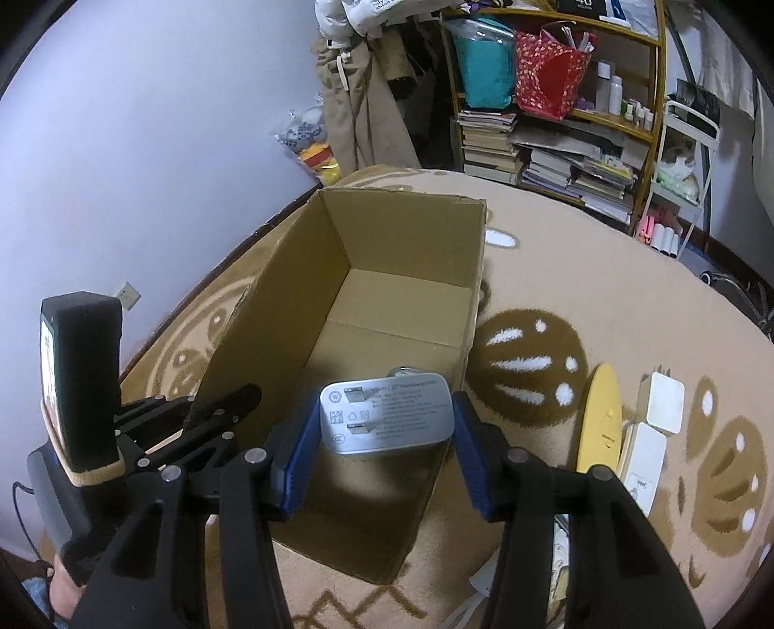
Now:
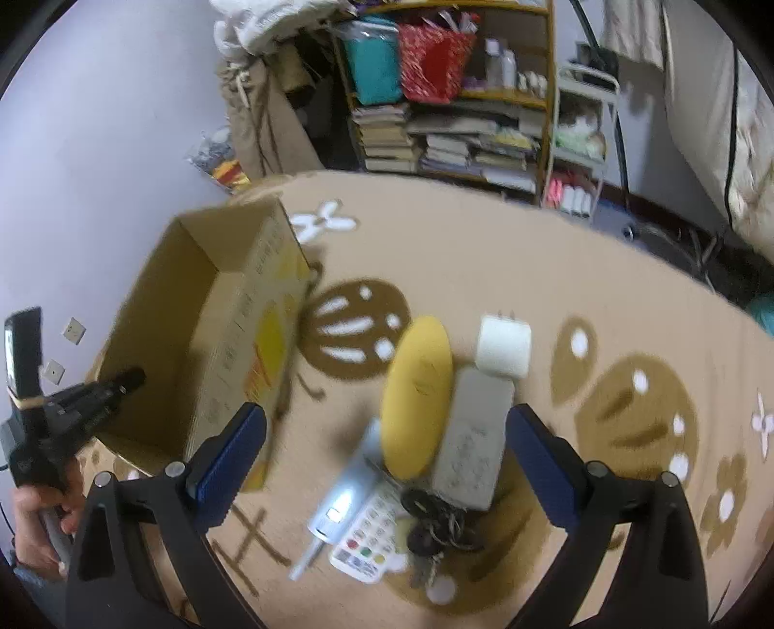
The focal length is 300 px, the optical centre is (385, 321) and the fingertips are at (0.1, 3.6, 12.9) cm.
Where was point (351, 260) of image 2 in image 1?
[520, 285]
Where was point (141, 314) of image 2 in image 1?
[264, 310]
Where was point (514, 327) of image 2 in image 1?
[673, 385]
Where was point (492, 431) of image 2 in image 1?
[650, 484]
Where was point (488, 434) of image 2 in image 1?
[647, 486]
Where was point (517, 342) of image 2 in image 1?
[674, 400]
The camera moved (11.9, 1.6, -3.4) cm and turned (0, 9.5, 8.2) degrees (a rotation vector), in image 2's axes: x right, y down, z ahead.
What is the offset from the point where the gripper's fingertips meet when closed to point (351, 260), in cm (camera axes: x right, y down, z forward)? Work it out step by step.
Same point in image 1: (520, 285)
Lens distortion: too large to triangulate
Estimated depth ~ 33.2 cm
Right of the camera ~ -3.8 cm
Down from the camera ~ -6.9 cm
From the fingertips = (right, down, depth) - fingertips = (-3.8, -6.9, 33.2) - (0.1, 3.6, 12.9) = (-3.9, -10.5, 20.3) cm
Would the fingertips close on that exact spot? no
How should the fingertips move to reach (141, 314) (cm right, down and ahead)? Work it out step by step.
Same point in image 1: (264, 310)
Lens distortion: too large to triangulate
Estimated depth ~ 22.2 cm
Right of the camera ~ -24.1 cm
Down from the camera ~ -0.7 cm
From the fingertips = (right, down, depth) - fingertips = (-24.1, -0.7, 22.2) - (0.1, 3.6, 12.9) = (-24.2, -4.3, 9.3) cm
Would the fingertips close on that exact spot? no
